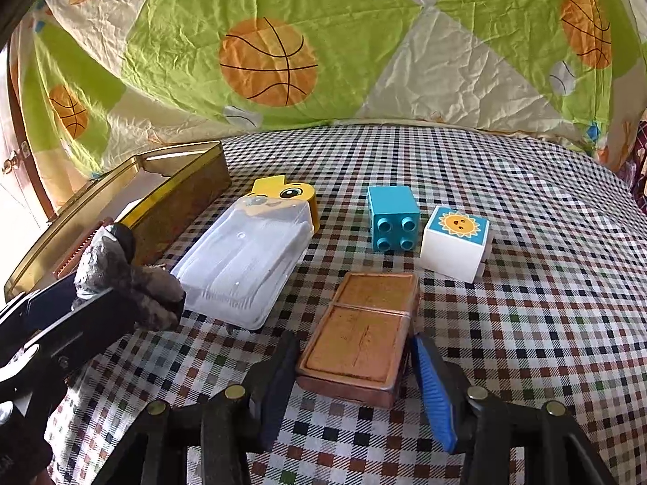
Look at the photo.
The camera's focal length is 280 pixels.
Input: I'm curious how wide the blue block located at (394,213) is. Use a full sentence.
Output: The breadth of the blue block located at (394,213) is about 1.3 inches.
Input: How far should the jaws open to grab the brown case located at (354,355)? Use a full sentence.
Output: In reality, the brown case located at (354,355) is 1.6 inches wide.
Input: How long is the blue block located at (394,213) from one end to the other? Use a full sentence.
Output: The physical length of the blue block located at (394,213) comes to roughly 1.8 inches.
